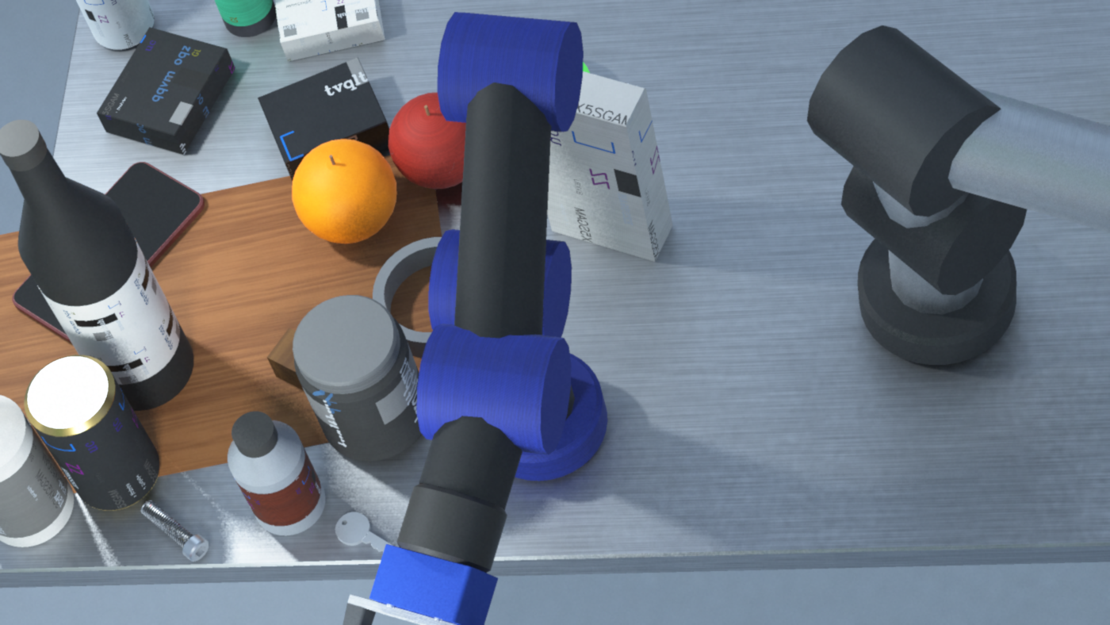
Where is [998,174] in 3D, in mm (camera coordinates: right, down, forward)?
(283, -88, 1622)

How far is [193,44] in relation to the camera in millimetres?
2062

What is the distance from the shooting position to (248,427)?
1766mm

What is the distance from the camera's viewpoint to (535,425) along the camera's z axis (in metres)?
1.540

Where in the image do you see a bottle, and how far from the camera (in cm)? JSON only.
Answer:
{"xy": [95, 274], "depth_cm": 176.6}

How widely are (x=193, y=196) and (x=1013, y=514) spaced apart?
0.689 meters

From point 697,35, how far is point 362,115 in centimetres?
27.4

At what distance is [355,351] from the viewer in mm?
1782

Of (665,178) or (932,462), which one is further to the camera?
(665,178)

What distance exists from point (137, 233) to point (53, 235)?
10.03 inches

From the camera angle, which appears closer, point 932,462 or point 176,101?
point 932,462

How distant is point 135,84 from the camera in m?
2.049

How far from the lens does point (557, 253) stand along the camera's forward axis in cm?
167.8

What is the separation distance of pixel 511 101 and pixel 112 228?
12.69 inches

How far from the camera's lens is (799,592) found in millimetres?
2771

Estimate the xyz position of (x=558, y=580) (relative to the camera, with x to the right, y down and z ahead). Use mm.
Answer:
(4, 297, 2822)

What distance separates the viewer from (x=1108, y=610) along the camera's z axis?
8.882 ft

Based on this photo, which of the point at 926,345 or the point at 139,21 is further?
the point at 139,21
